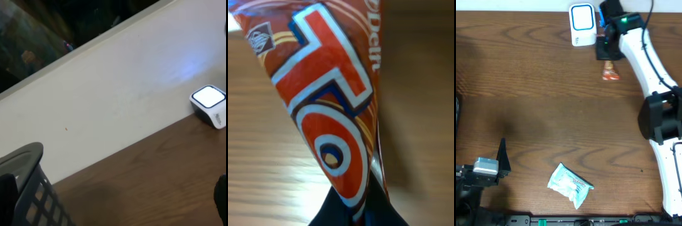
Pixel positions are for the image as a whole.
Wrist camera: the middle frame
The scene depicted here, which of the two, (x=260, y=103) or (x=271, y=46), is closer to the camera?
(x=271, y=46)

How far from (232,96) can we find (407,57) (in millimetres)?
125

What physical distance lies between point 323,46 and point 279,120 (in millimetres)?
95

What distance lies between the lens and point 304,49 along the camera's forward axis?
0.222 feet

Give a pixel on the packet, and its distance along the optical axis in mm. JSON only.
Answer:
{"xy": [333, 125], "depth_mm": 65}

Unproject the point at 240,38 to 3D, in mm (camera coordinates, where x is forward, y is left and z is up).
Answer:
(139, 67, 50)

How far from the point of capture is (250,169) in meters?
0.159

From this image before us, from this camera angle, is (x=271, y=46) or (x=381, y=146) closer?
(x=271, y=46)

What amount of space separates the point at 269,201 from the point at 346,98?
0.137 m

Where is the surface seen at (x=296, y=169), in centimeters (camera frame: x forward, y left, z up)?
(15.7, 3.4, -4.3)

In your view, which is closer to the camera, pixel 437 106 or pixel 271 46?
pixel 271 46

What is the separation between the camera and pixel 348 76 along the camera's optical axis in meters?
0.067

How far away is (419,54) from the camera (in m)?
0.134

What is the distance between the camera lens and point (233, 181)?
162 millimetres

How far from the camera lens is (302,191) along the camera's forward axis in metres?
0.160

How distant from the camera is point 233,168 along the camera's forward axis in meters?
0.159

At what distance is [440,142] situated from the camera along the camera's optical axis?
5.74 inches

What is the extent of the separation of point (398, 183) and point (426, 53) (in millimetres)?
97
